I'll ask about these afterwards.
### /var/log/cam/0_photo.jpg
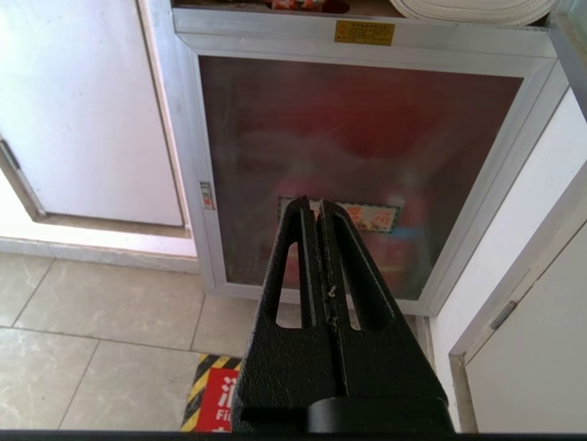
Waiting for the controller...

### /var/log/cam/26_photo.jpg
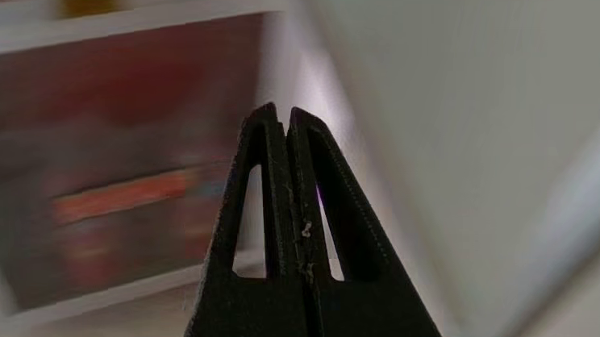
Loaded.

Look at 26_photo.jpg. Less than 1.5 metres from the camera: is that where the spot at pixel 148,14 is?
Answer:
yes
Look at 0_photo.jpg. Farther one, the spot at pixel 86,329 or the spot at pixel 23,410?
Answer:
It would be the spot at pixel 86,329.
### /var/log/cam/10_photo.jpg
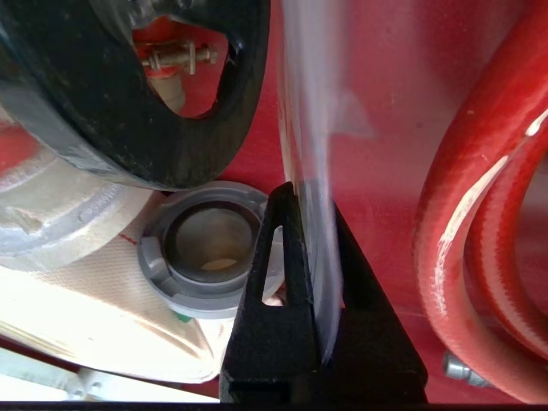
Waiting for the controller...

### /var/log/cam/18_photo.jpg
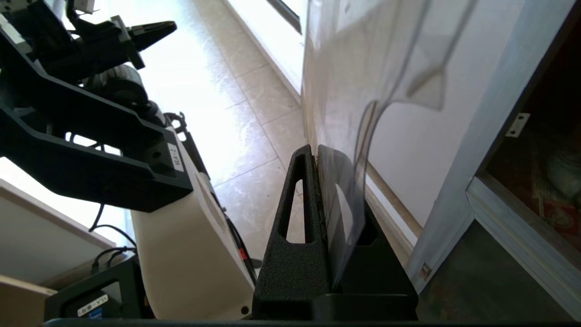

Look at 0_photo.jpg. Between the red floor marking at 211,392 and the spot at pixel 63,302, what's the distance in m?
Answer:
Around 0.62 metres, point to point.
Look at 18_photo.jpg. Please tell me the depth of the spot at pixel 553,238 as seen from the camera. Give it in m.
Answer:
0.35 metres or so.
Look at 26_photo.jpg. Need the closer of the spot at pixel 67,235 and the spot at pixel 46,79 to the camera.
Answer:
I'd say the spot at pixel 46,79.
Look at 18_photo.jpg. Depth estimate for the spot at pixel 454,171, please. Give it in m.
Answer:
0.45 metres or so.
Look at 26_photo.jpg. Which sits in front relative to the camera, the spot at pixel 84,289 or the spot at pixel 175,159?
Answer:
I'd say the spot at pixel 175,159.
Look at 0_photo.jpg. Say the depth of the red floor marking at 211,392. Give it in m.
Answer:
It's roughly 1.16 metres from the lens.
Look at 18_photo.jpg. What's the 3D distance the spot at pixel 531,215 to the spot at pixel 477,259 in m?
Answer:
They're about 0.16 metres apart.
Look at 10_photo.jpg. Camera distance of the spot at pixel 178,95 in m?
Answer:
Estimated at 0.20 metres.
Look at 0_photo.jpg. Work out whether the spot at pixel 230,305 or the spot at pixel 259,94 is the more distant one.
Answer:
The spot at pixel 230,305 lies farther out.
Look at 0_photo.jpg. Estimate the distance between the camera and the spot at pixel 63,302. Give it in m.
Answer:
1.34 metres from the camera.
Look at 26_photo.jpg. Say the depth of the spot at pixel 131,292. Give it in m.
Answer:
Roughly 1.21 metres.
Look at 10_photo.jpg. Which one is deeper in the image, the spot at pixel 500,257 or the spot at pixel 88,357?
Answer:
Looks like the spot at pixel 88,357.
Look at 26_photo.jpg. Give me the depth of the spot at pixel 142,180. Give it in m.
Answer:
Looks like 0.96 metres.
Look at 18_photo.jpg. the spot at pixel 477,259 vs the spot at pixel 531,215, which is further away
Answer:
The spot at pixel 477,259 is the farther one.
